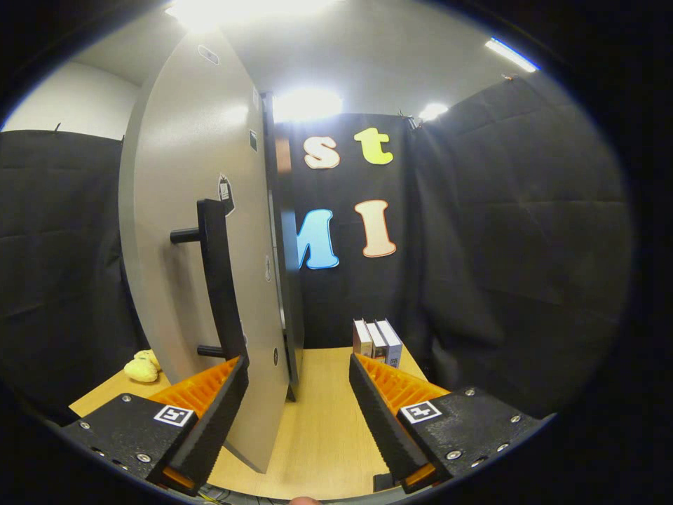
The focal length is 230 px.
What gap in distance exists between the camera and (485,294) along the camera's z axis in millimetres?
776

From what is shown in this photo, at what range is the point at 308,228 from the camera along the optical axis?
108.6 centimetres

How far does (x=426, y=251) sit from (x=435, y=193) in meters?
0.309

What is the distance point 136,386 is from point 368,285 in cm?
111.4

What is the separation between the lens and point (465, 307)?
84.5 cm

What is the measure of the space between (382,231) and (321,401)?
843 millimetres

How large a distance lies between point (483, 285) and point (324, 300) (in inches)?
28.84

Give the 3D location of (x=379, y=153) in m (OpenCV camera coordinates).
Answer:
(0.236, -0.576, 1.061)

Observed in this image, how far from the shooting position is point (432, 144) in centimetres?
94.2

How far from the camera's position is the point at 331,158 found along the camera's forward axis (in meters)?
1.074

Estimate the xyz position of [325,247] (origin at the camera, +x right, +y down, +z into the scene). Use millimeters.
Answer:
(-50, -29, 1083)

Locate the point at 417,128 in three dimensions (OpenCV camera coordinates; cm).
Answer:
(46.1, -75.0, 100.5)

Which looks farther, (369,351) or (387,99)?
(387,99)

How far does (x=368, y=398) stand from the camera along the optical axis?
99 millimetres

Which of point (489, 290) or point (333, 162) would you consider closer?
point (489, 290)

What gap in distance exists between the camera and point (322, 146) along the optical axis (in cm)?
107.4

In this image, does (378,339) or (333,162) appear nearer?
(378,339)

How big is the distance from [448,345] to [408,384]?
1.012 meters

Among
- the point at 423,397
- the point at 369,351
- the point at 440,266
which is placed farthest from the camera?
the point at 440,266

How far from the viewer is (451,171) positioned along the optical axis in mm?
884

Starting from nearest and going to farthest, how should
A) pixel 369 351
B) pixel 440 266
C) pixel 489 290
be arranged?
pixel 369 351 → pixel 489 290 → pixel 440 266

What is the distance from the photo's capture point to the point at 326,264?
108.5 centimetres

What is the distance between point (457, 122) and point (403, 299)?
1.015 meters
